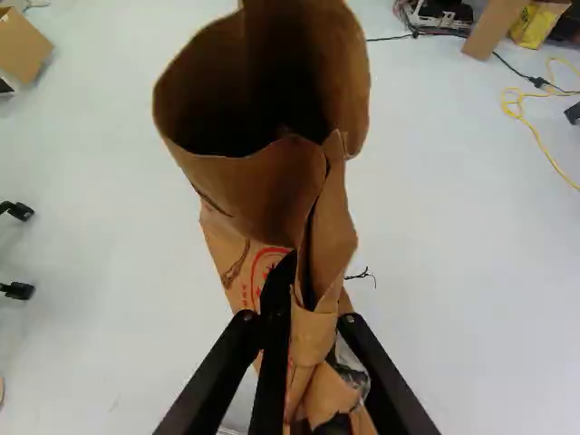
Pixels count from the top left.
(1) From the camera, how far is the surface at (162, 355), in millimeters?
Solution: 724mm
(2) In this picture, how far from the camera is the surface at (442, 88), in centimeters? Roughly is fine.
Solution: 136cm
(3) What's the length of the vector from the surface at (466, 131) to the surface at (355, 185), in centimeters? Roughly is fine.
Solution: 77cm
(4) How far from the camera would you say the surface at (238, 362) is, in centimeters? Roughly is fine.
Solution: 11cm
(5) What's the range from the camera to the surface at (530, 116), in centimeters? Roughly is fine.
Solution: 128cm
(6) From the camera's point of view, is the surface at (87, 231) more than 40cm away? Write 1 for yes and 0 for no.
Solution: 1
